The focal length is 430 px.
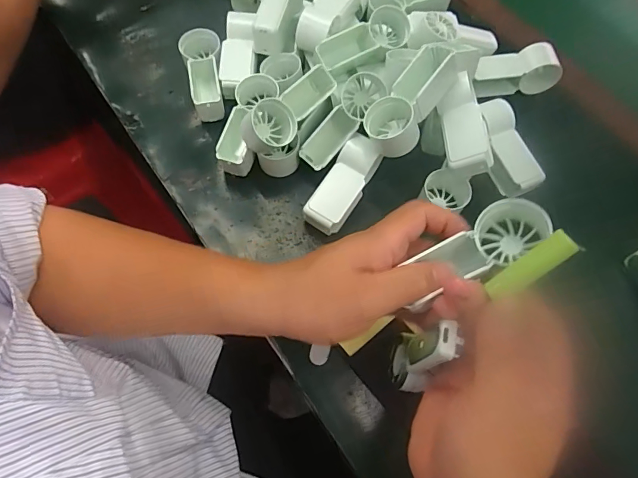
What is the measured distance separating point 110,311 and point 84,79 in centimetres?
49.7

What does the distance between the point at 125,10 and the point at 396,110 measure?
13.07 inches

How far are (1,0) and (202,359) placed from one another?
39.3 cm

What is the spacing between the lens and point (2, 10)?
389 millimetres

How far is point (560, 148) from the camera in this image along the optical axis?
0.455m

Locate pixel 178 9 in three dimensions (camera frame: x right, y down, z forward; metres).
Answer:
(-0.159, -0.260, 0.483)

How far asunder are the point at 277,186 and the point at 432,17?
22.0cm

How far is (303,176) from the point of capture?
0.400 metres

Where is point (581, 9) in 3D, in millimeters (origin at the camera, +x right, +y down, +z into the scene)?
(333, -291, 541)

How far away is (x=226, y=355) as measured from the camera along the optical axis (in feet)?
1.556

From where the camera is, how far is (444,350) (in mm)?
241

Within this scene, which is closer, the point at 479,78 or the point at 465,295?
the point at 465,295

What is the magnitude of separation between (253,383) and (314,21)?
0.372 m

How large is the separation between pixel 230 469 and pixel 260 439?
109 mm

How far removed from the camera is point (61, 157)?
708 millimetres

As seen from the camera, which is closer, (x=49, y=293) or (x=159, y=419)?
(x=49, y=293)

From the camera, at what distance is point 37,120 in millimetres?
669

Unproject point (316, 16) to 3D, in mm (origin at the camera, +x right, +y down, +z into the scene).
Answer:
(-2, -210, 402)

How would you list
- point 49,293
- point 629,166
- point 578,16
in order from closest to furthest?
point 49,293, point 629,166, point 578,16

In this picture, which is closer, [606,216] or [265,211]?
[265,211]

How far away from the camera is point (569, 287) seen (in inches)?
17.83

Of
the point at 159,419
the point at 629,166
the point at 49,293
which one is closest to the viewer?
the point at 49,293

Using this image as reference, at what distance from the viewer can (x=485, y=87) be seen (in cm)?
43.2
